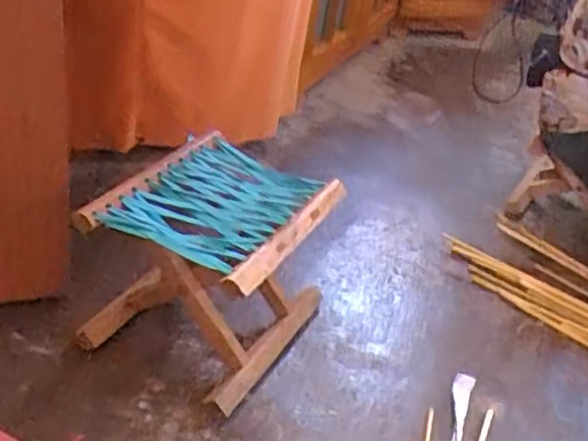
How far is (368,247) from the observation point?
1.258 m

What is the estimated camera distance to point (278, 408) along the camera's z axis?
946mm

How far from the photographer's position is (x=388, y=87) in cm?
174.4

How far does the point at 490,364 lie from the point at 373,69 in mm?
886

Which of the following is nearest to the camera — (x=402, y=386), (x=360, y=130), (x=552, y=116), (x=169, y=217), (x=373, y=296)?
(x=169, y=217)

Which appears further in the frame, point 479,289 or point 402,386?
point 479,289

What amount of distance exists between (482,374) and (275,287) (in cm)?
35.3

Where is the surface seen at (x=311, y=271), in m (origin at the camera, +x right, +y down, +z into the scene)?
(0.030, 0.086, 1.183)

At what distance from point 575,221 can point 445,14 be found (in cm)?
98.6

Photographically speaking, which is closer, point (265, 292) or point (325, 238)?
point (265, 292)

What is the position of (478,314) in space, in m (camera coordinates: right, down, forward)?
(0.311, 0.158, 1.178)

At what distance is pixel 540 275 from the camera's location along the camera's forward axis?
1.274 metres

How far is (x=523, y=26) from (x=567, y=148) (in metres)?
0.654

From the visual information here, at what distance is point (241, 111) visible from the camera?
4.831 ft

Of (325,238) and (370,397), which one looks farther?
(325,238)

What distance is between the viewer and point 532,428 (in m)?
0.977

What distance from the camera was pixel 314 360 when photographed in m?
1.017

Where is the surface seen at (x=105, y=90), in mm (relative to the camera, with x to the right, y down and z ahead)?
(-315, -218, 1186)

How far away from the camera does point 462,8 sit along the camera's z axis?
207.7 centimetres

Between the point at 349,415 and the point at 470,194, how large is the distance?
85.4cm

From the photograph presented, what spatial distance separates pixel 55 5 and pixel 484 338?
0.802 metres

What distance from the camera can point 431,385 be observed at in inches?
40.45

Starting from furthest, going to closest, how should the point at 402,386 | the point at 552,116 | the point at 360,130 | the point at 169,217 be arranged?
the point at 360,130, the point at 552,116, the point at 402,386, the point at 169,217
